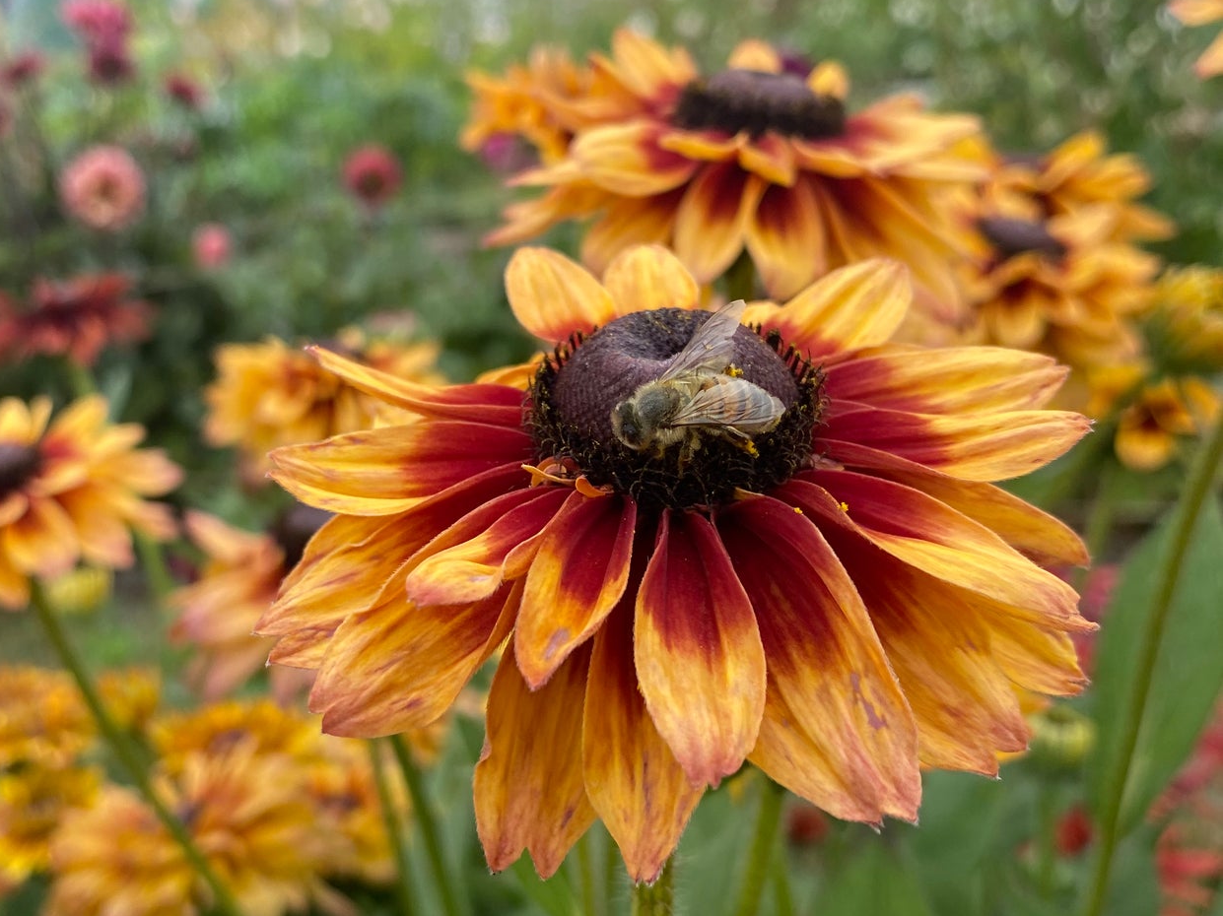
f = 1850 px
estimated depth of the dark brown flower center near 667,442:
15.2 cm.
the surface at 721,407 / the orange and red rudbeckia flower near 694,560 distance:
1.3 cm.
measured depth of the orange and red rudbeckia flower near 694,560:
15.4 cm.
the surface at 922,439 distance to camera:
16.2 cm.
